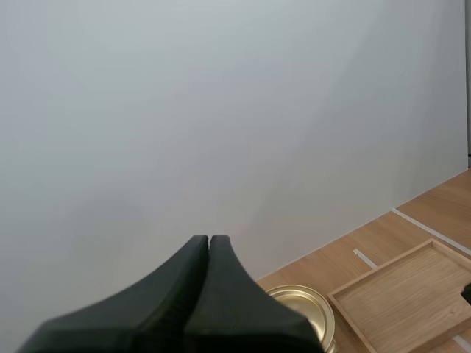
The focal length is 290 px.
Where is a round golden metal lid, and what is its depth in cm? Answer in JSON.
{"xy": [303, 299], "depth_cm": 52.8}
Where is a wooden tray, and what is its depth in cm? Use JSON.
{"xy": [405, 307], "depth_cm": 51.2}
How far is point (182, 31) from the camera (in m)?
0.465
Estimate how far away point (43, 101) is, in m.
0.442
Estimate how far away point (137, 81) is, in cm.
47.1
